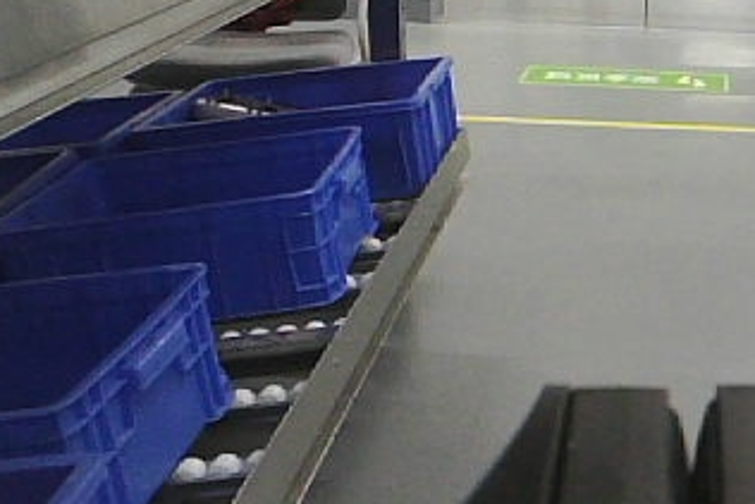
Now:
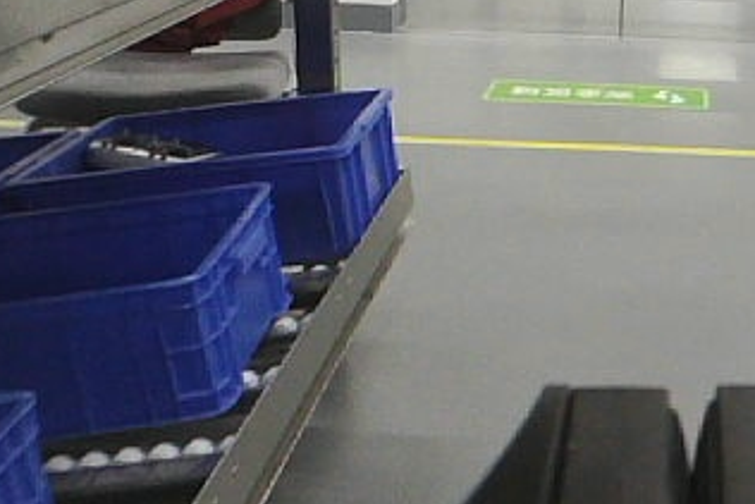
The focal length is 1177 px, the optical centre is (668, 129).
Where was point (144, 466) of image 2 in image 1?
[275, 337]
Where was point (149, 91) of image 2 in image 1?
[239, 61]
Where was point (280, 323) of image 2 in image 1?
[369, 243]
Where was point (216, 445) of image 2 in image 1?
[330, 324]
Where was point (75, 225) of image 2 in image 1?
[198, 161]
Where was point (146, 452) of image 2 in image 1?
[273, 330]
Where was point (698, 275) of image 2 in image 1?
[719, 232]
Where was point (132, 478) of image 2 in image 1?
[267, 345]
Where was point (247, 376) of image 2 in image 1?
[348, 278]
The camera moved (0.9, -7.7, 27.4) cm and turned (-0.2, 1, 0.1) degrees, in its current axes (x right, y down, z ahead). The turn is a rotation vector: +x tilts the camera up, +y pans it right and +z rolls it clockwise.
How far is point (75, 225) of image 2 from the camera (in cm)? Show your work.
Same point in image 1: (198, 161)
Lens distortion: small
Corrected for the turn = (198, 161) rotated by (0.2, -1, -0.1) degrees = (174, 158)
Parallax in x = 174 - 75 = 99 px
Pixels from centre = 174 - 668 = -494 px
Depth = (focal length * move right - pixels from centre * move ahead) / parallax = (1177 * 0.9 - (-494) * 27.4) / 99 = (1059.3 - (-13535.6)) / 99 = 14594.9 / 99 = 147.4 cm
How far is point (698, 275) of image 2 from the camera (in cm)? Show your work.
Same point in image 1: (719, 232)
Lens distortion: small
Corrected for the turn = (719, 232) rotated by (0.2, -1, -0.1) degrees = (699, 228)
Parallax in y = 228 - 275 = -47 px
Pixels from centre = 228 - 129 = 99 px
Depth = (focal length * move down - pixels from centre * move ahead) / parallax = (1177 * (-7.7) - 99 * 27.4) / (-47) = (-9062.9 - 2712.6) / (-47) = -11775.5 / (-47) = 250.5 cm
